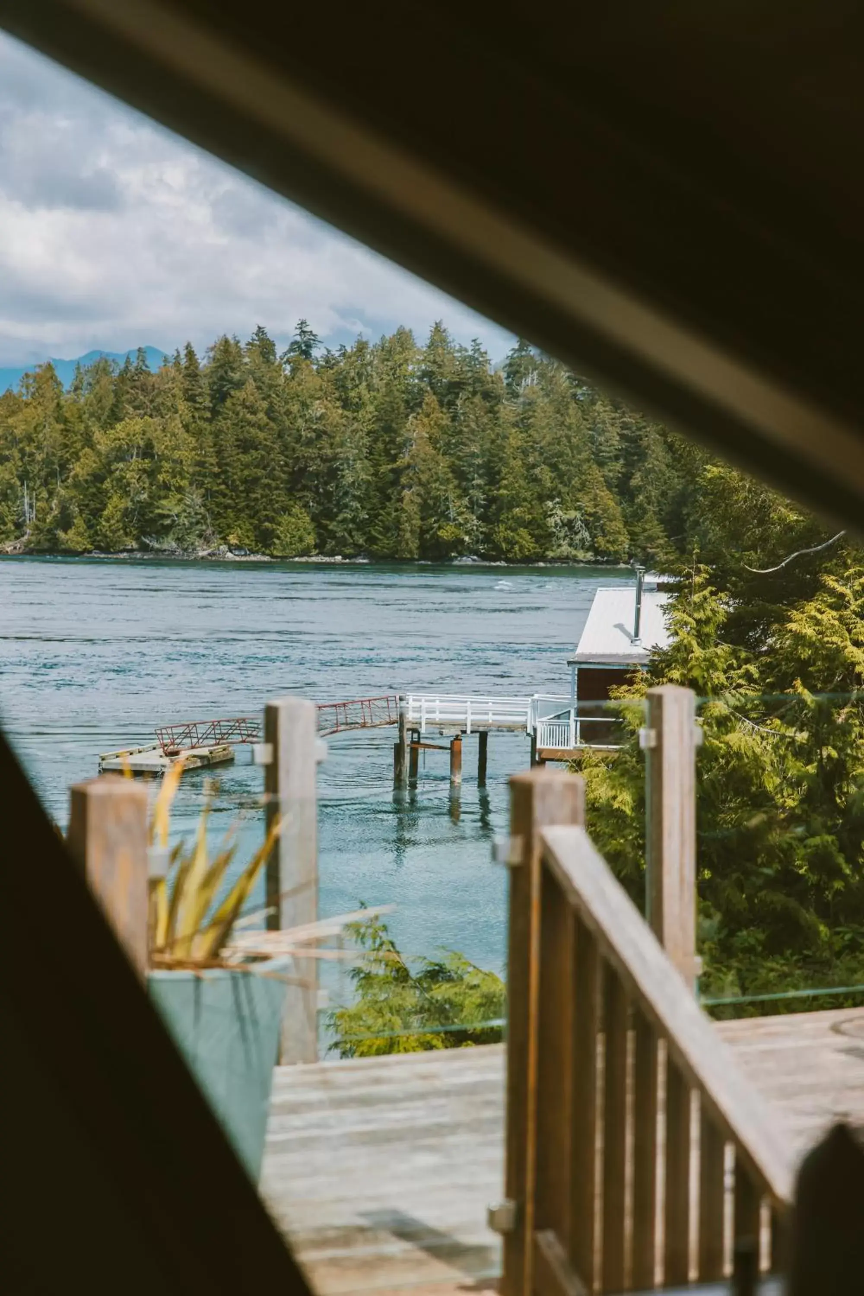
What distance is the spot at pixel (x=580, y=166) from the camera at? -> 3.69 m
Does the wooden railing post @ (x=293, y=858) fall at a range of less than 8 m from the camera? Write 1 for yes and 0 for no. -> 1
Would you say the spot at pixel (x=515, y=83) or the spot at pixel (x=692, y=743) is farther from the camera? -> the spot at pixel (x=692, y=743)
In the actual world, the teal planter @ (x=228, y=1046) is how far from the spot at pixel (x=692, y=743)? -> 1.36 m
